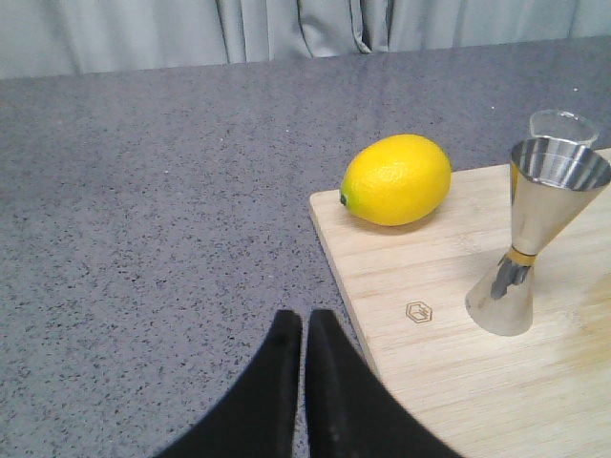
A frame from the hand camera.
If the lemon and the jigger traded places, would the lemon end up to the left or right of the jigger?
Right
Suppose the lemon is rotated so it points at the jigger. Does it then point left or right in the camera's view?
Right
